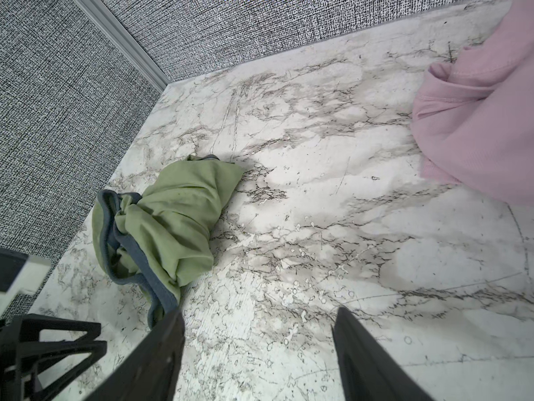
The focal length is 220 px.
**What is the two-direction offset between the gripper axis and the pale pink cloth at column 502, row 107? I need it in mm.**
It's 187 mm to the right and 65 mm up.

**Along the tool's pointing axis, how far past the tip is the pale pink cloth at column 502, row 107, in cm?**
11.7 cm along the approach axis.

